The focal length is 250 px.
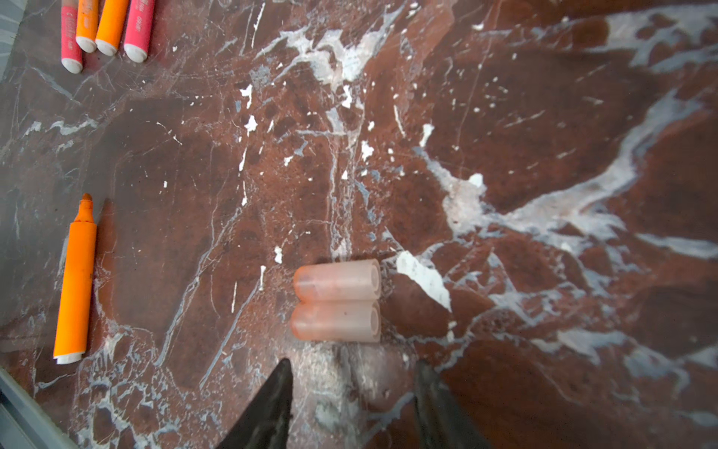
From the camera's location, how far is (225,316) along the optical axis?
0.463 ft

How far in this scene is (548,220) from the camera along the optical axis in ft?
0.294

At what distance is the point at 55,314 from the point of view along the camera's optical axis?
218mm

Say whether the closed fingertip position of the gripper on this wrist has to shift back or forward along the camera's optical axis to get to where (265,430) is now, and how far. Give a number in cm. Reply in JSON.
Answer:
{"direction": "back", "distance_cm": 2.9}

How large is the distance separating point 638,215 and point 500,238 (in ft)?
0.128

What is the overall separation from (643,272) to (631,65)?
67mm

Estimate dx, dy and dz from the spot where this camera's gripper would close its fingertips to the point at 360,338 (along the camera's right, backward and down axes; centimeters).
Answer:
(0.5, -0.6, -0.9)

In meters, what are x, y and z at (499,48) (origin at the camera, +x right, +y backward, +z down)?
(0.063, -0.106, -0.070)

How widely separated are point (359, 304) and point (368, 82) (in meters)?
0.102

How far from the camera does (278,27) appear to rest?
0.164 m

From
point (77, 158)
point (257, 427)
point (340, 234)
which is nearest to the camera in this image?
point (257, 427)

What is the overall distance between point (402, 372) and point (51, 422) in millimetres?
277

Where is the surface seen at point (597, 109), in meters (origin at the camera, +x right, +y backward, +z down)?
(0.088, -0.089, -0.039)

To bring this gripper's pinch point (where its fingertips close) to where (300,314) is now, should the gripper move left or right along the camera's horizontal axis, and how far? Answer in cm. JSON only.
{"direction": "left", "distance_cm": 2.0}

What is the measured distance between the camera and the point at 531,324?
0.086 m

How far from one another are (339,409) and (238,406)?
58 millimetres

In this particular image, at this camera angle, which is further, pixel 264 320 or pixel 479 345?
pixel 264 320

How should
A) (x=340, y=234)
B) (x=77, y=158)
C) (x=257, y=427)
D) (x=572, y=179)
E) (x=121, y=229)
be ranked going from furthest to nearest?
(x=77, y=158) > (x=121, y=229) > (x=340, y=234) > (x=572, y=179) > (x=257, y=427)

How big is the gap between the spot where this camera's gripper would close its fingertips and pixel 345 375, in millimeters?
17

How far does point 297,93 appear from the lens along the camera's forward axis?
0.484 ft

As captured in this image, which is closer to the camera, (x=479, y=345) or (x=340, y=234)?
(x=479, y=345)

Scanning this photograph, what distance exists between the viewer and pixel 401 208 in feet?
0.365

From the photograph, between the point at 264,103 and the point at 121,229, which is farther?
the point at 121,229

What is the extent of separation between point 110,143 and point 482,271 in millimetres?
312

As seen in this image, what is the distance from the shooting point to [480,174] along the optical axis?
0.101 metres

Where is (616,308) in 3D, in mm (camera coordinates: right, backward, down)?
(83, -79, 24)

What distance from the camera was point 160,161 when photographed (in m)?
0.192
